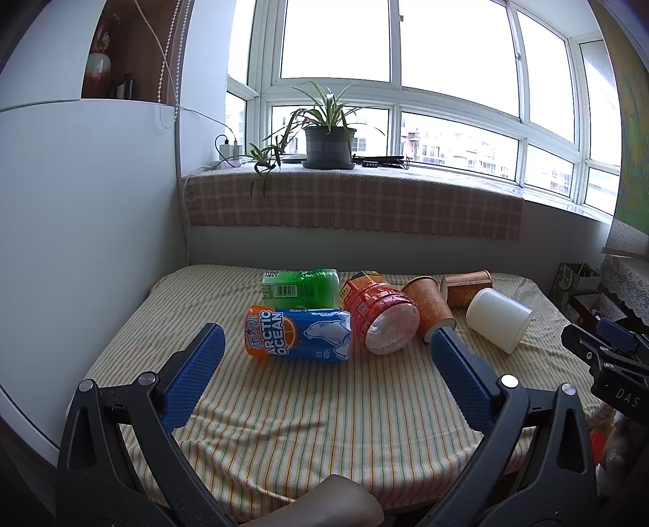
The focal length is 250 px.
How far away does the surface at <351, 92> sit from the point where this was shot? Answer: 1057 mm
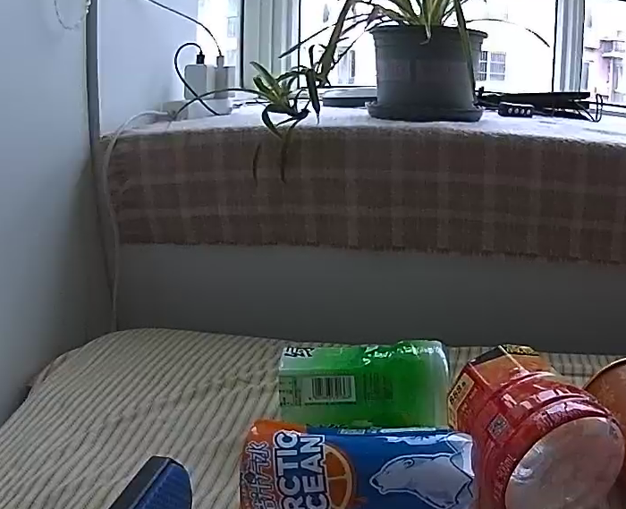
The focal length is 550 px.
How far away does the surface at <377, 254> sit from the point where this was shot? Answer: 588 mm
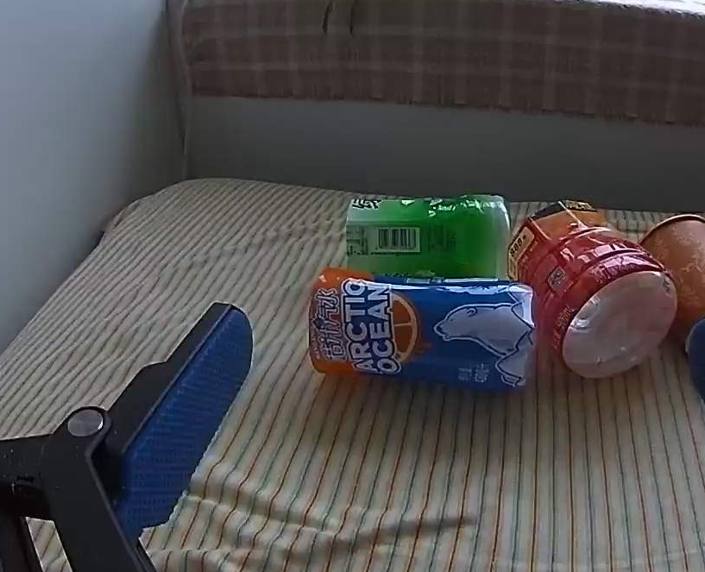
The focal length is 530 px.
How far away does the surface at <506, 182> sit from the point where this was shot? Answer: 579 mm
